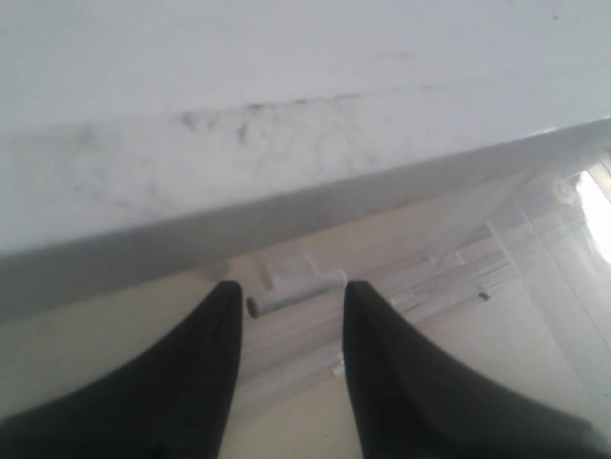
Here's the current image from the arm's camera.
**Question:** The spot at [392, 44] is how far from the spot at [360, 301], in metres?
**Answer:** around 0.063 metres

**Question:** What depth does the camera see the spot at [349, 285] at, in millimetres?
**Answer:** around 111 millimetres

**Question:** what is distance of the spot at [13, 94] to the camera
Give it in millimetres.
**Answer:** around 69 millimetres

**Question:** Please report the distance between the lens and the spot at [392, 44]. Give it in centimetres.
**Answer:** around 11.6 centimetres

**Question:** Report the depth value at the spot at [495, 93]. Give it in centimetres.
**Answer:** around 11.2 centimetres

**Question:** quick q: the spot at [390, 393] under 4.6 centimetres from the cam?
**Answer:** no

